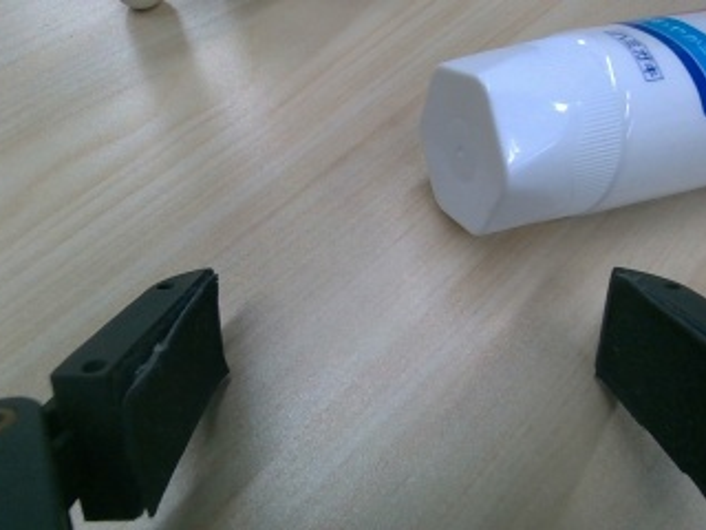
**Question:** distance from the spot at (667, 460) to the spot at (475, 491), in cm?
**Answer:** Around 4.0 cm.

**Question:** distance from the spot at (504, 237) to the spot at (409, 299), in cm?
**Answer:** Around 3.0 cm.

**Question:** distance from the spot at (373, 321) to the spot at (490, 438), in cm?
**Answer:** Around 3.5 cm.

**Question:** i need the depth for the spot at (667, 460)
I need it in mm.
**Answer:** It's roughly 96 mm from the lens.

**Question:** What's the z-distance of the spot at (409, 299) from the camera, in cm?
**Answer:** Its depth is about 11.4 cm.

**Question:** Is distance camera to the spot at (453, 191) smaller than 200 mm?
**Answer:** Yes.

